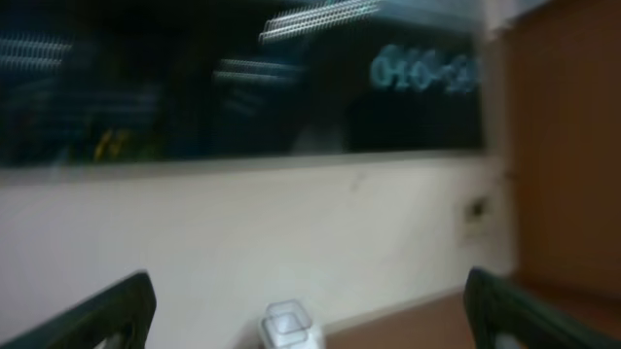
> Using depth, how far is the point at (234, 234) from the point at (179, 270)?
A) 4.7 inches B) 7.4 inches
A)
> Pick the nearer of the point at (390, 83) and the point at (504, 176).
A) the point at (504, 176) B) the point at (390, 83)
B)
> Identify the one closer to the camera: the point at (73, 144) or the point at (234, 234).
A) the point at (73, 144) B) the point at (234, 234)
A)
